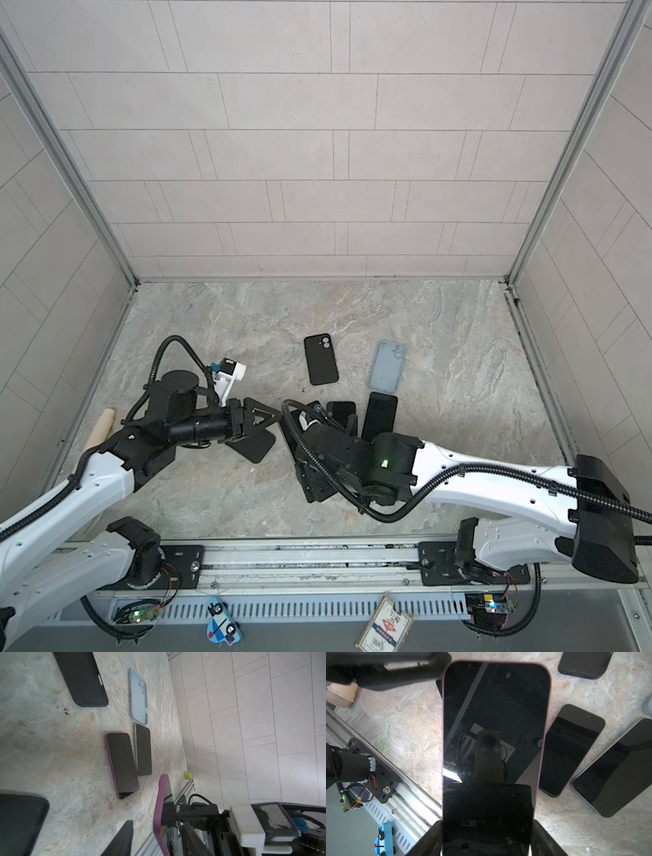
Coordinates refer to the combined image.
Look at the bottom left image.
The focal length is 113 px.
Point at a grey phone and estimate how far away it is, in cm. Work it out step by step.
Location: (143, 751)
Opposite edges: (141, 725), (144, 775)
Apparent size = √((144 - 141)² + (775 - 725)²) = 50 px
Physical size ≈ 14.6 cm
Distance from the camera = focal length × physical size / apparent size = 113 × 14.6 / 50 = 33.0 cm
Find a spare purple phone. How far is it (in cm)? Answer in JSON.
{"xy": [122, 764], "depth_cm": 27.5}
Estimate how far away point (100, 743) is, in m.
0.245
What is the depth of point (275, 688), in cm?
51.4
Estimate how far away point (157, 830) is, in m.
0.103
